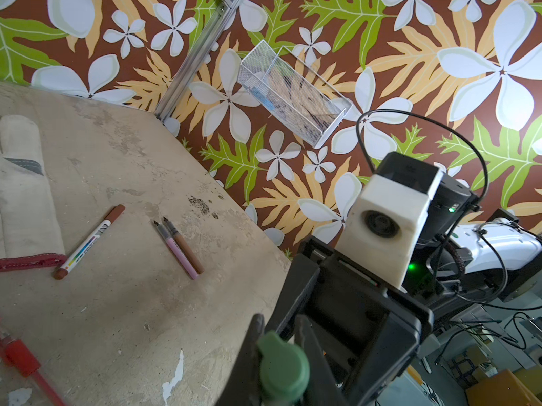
I'd like to know the distance between the surface at (9, 122) and the surface at (193, 22). Measure in m.
0.493 metres
What's the distance from my viewpoint to the surface at (452, 271) in m?
0.246 metres
Looking at this photo, what's the depth of the surface at (459, 172) in m?
0.573 metres
Quick one: depth of the surface at (193, 22) in m?
0.629 metres
In this picture, how far from the camera is the surface at (175, 385) in m?
0.268 metres
Of the two, the surface at (521, 326) and the surface at (9, 122), which is closest to the camera?
the surface at (9, 122)
Judge whether the surface at (230, 85) lies more than 0.53 metres away from the camera.
yes
